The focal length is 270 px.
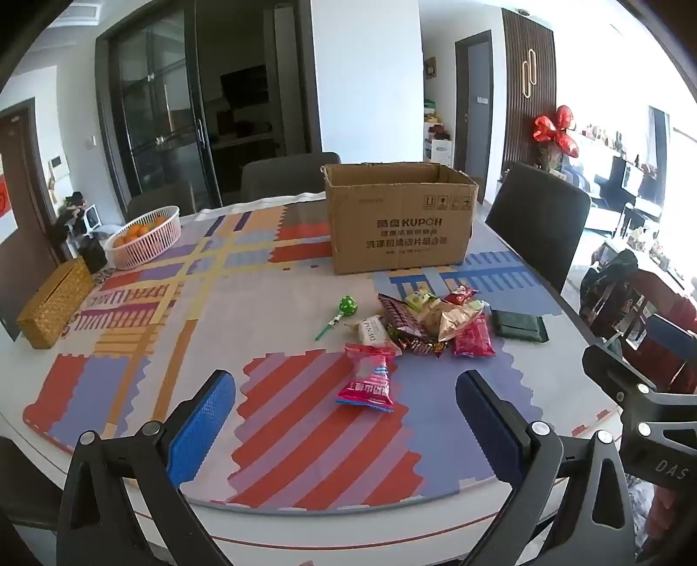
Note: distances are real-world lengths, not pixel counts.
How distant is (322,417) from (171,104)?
1972 millimetres

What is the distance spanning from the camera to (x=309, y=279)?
43.7cm

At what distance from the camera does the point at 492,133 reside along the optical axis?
2.08m

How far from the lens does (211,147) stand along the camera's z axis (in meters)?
1.39

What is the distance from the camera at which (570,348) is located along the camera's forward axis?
0.28 metres

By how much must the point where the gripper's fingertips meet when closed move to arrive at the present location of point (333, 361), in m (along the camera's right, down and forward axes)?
(-0.013, 0.042, 0.178)

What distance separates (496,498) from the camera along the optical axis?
162mm

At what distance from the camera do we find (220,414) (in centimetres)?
9.0

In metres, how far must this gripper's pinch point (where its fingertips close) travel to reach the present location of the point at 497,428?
0.08

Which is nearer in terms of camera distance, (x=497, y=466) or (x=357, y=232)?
(x=497, y=466)

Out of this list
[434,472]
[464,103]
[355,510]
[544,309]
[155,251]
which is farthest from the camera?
[464,103]

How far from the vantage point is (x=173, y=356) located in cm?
31.8

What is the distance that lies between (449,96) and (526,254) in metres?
3.39

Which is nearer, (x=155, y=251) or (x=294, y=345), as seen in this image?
(x=294, y=345)

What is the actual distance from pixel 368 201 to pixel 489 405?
12.93 inches

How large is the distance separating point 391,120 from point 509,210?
2.979 feet

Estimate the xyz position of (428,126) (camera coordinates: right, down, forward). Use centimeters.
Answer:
(121.9, -247.5, 318.9)

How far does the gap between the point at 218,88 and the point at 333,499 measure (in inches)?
163.37

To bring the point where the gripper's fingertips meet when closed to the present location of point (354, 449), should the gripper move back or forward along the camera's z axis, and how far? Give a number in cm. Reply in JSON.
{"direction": "forward", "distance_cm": 9.3}

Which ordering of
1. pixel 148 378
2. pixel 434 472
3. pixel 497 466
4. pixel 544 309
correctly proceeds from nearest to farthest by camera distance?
pixel 497 466, pixel 434 472, pixel 148 378, pixel 544 309

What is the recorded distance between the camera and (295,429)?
24.2 cm

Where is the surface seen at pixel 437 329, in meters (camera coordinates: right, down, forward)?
(0.109, 0.039, 0.302)

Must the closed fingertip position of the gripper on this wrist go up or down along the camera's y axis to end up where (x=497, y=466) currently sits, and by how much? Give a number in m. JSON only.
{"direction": "down", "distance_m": 0.021}

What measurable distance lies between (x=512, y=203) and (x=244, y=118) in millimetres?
3603

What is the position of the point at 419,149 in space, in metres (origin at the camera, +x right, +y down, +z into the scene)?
(0.450, -0.883, 1.396)

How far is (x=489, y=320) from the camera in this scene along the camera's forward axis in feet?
1.11
